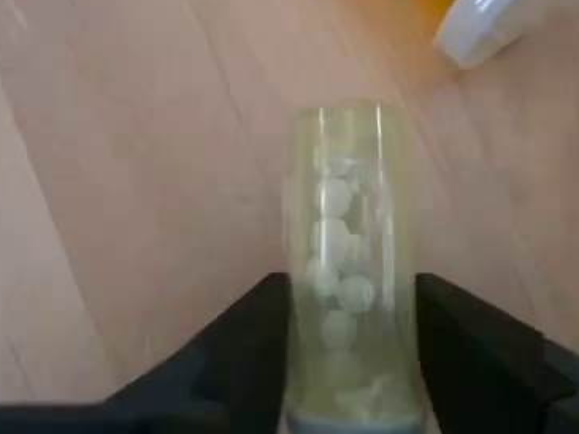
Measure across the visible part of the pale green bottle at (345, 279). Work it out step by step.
Physical size ≈ 2.4 cm
Endpoints: (289, 279), (413, 279)
Apparent size = 413 - 289 = 124 px
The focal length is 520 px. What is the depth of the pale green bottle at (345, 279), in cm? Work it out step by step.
Depth = focal length * physical size / apparent size = 520 * 2.4 / 124 = 10.1 cm
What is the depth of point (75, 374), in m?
0.113
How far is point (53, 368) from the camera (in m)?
0.113
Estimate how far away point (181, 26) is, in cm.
11.8
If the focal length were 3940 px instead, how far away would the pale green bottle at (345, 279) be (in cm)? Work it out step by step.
Depth = focal length * physical size / apparent size = 3940 * 2.4 / 124 = 76.3 cm
